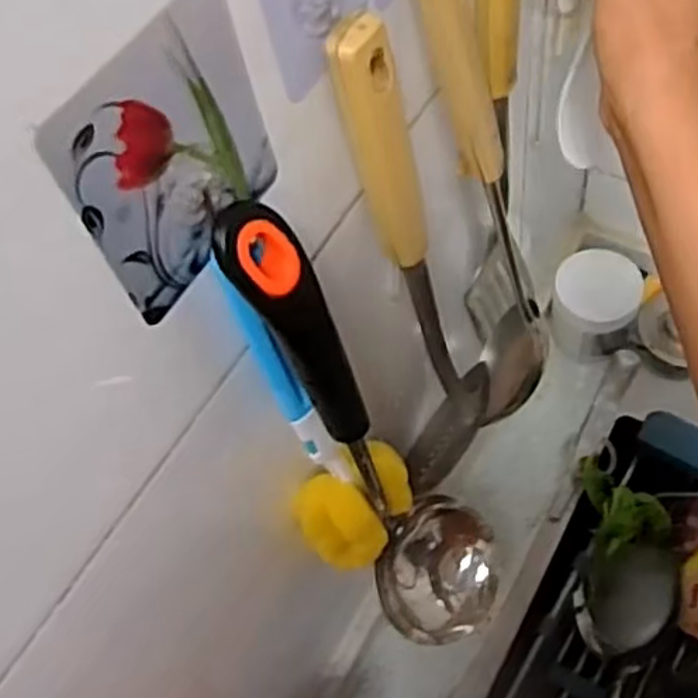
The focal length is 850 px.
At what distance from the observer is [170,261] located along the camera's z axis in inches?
11.17

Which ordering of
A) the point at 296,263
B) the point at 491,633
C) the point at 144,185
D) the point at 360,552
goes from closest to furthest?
the point at 144,185, the point at 296,263, the point at 360,552, the point at 491,633

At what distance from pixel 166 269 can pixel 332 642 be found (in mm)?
441

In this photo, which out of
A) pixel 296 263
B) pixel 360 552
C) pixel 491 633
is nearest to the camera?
pixel 296 263

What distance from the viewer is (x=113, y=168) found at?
0.247 m

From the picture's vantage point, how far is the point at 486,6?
40.1 cm

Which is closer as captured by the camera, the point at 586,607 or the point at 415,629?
the point at 415,629

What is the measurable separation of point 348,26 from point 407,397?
0.326 meters

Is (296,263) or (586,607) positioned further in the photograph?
(586,607)

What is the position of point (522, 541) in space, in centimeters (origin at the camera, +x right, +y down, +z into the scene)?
(14.6, 16.0, 69.4)

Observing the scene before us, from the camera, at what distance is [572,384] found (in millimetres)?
762

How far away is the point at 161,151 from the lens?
260mm

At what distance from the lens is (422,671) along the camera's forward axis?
65.7cm

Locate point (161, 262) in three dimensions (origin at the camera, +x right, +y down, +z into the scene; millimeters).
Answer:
(-56, -27, 280)

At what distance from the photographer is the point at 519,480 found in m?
0.722

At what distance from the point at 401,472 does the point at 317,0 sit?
9.76 inches

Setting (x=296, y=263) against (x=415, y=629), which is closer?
(x=296, y=263)

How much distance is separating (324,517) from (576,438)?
1.209 feet

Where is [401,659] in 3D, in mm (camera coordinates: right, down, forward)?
(43, 240, 661)

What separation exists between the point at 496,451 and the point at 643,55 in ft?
1.446

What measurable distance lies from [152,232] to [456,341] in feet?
1.177

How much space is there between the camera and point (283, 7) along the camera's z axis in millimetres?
284

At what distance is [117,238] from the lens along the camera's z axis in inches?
10.16
